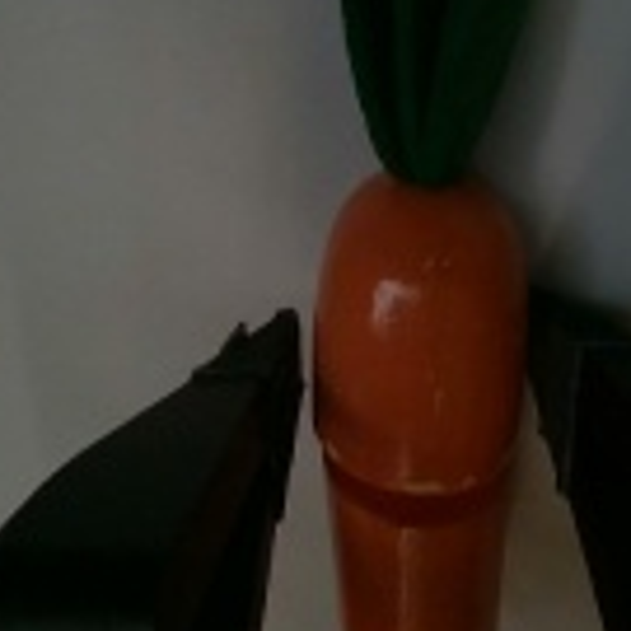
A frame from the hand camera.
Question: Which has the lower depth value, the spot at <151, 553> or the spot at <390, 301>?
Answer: the spot at <151, 553>

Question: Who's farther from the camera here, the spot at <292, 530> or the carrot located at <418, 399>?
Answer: the spot at <292, 530>

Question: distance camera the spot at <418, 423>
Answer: 12.2 cm

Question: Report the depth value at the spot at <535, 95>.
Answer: 12.5 cm

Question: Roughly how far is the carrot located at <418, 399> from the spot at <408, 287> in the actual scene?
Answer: 1.4 cm

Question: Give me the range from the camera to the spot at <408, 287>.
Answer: 11.9 cm

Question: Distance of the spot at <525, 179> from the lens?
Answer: 13.2 cm

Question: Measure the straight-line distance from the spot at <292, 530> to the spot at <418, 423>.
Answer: 7.4 cm

